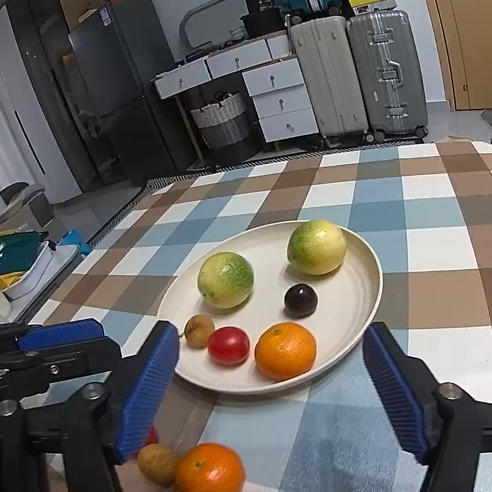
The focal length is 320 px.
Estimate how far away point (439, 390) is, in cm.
7.3
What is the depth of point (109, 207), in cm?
241.9
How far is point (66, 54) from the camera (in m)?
1.978
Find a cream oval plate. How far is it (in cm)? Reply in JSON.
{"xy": [350, 291], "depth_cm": 26.4}
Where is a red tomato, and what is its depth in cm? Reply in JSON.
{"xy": [228, 346], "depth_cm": 22.5}
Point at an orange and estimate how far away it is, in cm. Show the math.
Position in the image: (286, 348)
Endpoints: (255, 361), (315, 339)
Size in pixels = sqrt((315 - 255)^2 + (361 - 339)^2) = 64 px
Real size ≈ 4.2 cm
Distance = focal length * real size / size in pixels = 320 * 4.2 / 64 = 21.0 cm
